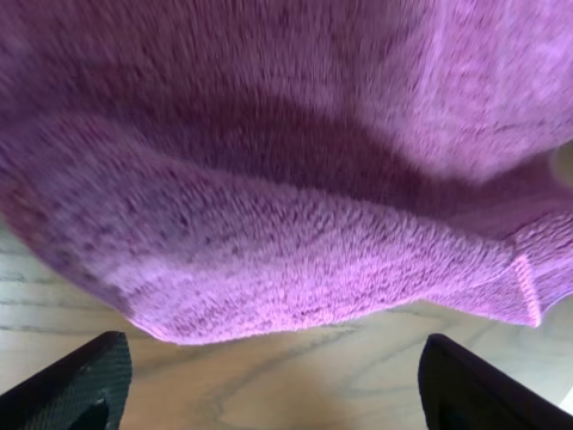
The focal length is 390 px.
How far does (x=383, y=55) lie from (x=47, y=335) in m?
0.146

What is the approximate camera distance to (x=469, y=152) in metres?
0.187

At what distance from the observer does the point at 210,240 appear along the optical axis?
97 millimetres

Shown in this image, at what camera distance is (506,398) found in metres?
0.064

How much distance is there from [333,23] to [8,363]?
0.148 meters

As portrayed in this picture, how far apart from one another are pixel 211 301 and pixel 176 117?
0.179 ft

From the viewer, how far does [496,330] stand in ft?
1.131

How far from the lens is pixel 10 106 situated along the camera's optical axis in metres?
0.081

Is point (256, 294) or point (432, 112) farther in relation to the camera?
point (432, 112)

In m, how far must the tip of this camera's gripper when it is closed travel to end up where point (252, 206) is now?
0.037

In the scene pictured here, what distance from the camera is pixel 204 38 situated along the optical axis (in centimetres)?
10.4

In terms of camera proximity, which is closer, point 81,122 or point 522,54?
point 81,122

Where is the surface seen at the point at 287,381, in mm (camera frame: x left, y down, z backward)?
(0, 88, -204)

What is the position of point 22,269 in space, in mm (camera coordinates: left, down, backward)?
(75, 15, -106)

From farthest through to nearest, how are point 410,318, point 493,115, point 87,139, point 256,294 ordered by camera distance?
point 410,318
point 493,115
point 256,294
point 87,139

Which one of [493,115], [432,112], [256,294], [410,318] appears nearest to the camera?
[256,294]

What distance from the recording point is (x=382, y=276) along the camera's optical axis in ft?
0.459

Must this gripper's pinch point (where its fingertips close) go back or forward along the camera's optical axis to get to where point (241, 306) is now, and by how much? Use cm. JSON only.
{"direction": "forward", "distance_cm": 2.8}

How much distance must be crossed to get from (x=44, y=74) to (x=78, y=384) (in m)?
0.067

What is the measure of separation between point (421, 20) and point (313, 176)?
66mm

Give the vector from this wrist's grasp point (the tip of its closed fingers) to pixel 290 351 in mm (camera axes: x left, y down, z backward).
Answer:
(-6, 34, -99)

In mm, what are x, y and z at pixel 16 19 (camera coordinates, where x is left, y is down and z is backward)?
(57, -41, -79)

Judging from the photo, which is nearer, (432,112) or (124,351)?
(124,351)

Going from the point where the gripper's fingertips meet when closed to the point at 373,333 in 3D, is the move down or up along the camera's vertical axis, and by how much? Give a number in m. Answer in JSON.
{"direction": "down", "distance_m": 0.037}

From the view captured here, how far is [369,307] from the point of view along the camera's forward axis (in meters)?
0.149

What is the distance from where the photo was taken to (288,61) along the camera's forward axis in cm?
11.9

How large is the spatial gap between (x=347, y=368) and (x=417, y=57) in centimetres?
17.5
